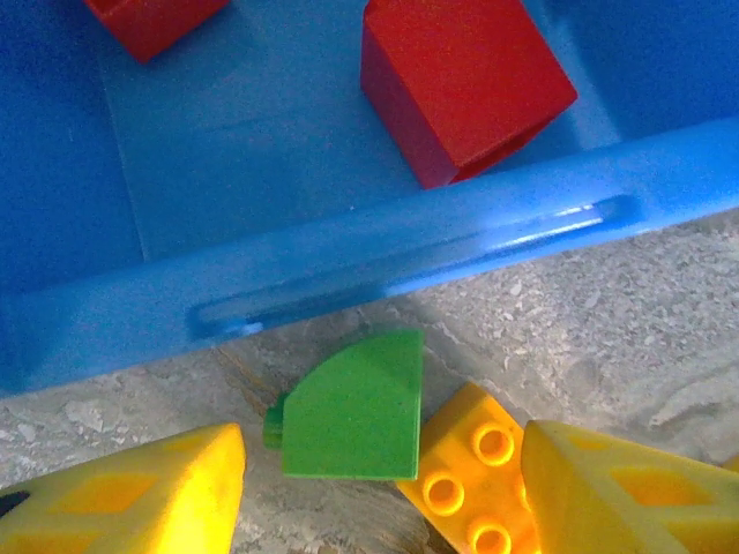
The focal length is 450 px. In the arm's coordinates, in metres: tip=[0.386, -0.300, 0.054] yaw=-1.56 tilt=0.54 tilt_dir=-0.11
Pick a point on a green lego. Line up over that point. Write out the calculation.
Green lego: pixel (352, 410)
Spot straight below the gripper: (380, 445)
Offset right in the picture ~ -0.006 m
Offset up in the picture ~ 0.007 m
Picture right, in the arm's axes = (cos(yaw), sin(yaw)) = (cos(-1.56), sin(-1.56)) = (0.011, -1.000)
Picture up, in the arm's axes = (-sin(yaw), cos(yaw)) = (1.000, 0.011)
Move = offset right * picture right + offset up * picture up = -0.006 * (0.011, -1.000) + 0.007 * (1.000, 0.011) = (0.007, 0.006) m
Target = tip + move = (0.386, -0.300) + (0.007, 0.006) = (0.393, -0.294) m
Length of the move = sqrt(0.007**2 + 0.006**2) = 0.009 m
Lined up to begin with (within 0.02 m)? 0.009 < 0.02, so yes
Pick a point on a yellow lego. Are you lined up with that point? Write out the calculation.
Yellow lego: pixel (473, 462)
Spot straight below the gripper: (380, 445)
Offset right in the picture ~ 0.023 m
Offset up in the picture ~ -0.007 m
Picture right, in the arm's axes = (cos(yaw), sin(yaw)) = (cos(-1.56), sin(-1.56)) = (0.011, -1.000)
Picture up, in the arm's axes = (-sin(yaw), cos(yaw)) = (1.000, 0.011)
Move = offset right * picture right + offset up * picture up = 0.023 * (0.011, -1.000) + (-0.007) * (1.000, 0.011) = (-0.007, -0.023) m
Target = tip + move = (0.386, -0.300) + (-0.007, -0.023) = (0.379, -0.323) m
Length of the move = sqrt((-0.007)**2 + (-0.023)**2) = 0.024 m
Lined up (within 0.02 m)? 0.024 >= 0.02, so no
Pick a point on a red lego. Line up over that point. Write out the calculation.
Red lego: pixel (462, 81)
Spot straight below the gripper: (380, 445)
Offset right in the picture ~ 0.017 m
Offset up in the picture ~ 0.076 m
Picture right, in the arm's axes = (cos(yaw), sin(yaw)) = (cos(-1.56), sin(-1.56)) = (0.011, -1.000)
Picture up, in the arm's axes = (-sin(yaw), cos(yaw)) = (1.000, 0.011)
Move = offset right * picture right + offset up * picture up = 0.017 * (0.011, -1.000) + 0.076 * (1.000, 0.011) = (0.076, -0.016) m
Target = tip + move = (0.386, -0.300) + (0.076, -0.016) = (0.462, -0.316) m
Length of the move = sqrt(0.076**2 + (-0.016)**2) = 0.078 m
Lined up to begin with (within 0.02 m)? 0.078 >= 0.02, so no
